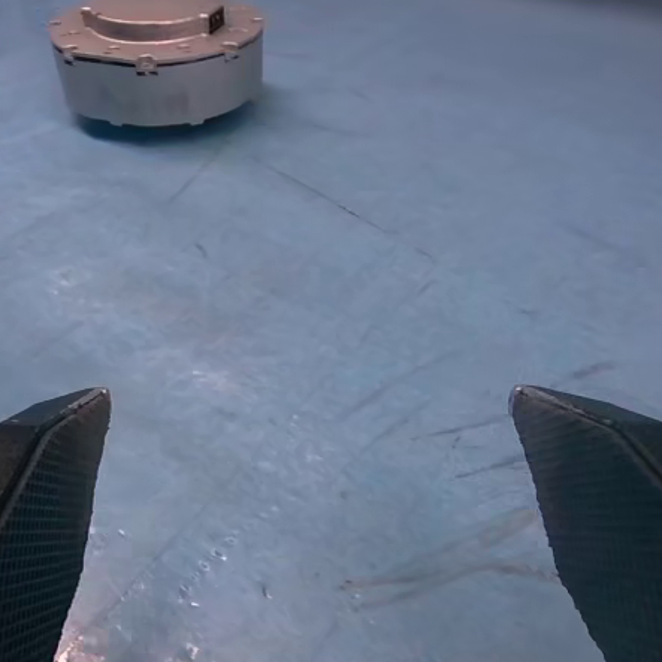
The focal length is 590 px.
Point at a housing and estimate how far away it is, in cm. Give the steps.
Location: (156, 50)
Edges: (54, 56), (262, 56)
Size in pixels = 262 − 54 = 208 px
Real size ≈ 9.2 cm
Distance = focal length × real size ÷ size in pixels = 590 × 9.2 ÷ 208 = 26.1 cm
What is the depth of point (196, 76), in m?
0.249
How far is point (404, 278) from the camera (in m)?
0.191
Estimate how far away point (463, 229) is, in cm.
20.9
